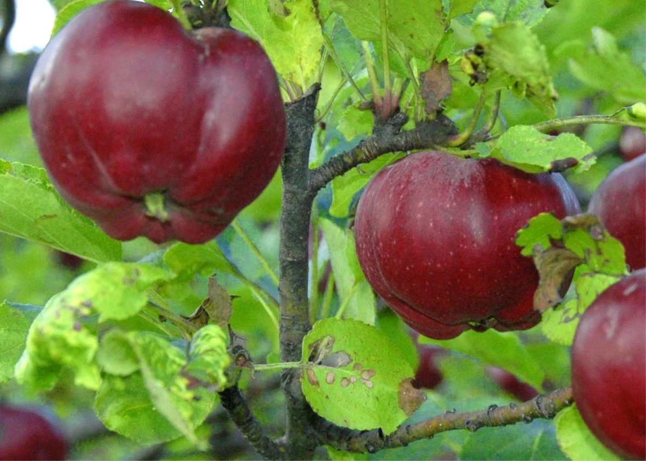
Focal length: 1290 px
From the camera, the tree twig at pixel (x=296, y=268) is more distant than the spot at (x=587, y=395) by 4 inches.
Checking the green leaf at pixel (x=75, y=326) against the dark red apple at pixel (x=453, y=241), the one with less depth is the green leaf.
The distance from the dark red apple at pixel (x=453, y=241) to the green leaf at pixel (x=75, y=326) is 5 inches.
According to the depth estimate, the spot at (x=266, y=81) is 15 inches from the camera.
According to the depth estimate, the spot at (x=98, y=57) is 14 inches from the camera.
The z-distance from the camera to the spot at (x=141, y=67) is 14 inches.
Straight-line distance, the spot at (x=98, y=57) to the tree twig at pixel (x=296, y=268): 5 inches.
